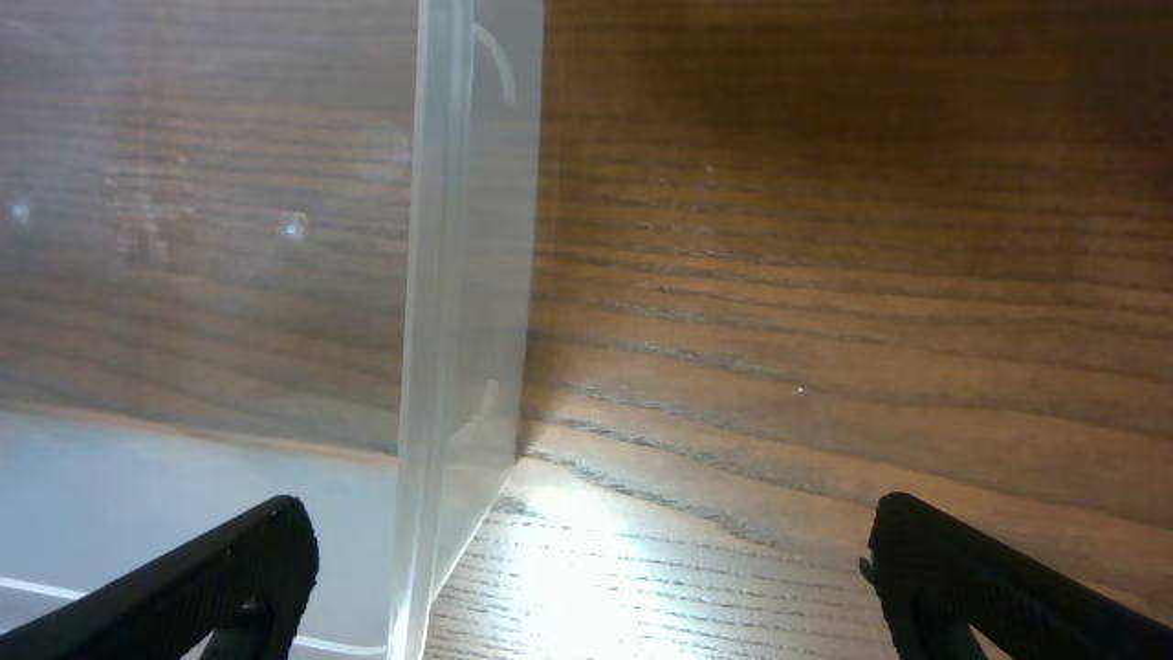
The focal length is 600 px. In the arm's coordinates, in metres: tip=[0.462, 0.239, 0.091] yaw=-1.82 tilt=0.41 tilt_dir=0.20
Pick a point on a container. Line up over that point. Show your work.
Container: pixel (270, 149)
Going straight down, the gripper lands at: (640, 418)
Offset right in the picture: about -0.131 m
Offset up in the picture: about 0.089 m
Picture right, in the arm's axes = (cos(yaw), sin(yaw)) = (cos(-1.82), sin(-1.82)) = (-0.247, -0.969)
Picture up, in the arm's axes = (-sin(yaw), cos(yaw)) = (0.969, -0.247)
Move = offset right * picture right + offset up * picture up = -0.131 * (-0.247, -0.969) + 0.089 * (0.969, -0.247) = (0.119, 0.105) m
Goal = tip + move = (0.462, 0.239) + (0.119, 0.105) = (0.581, 0.344) m
Distance to move = sqrt(0.119^2 + 0.105^2) = 0.159 m
Lined up already (within 0.02 m)? 0.159 >= 0.02, so no
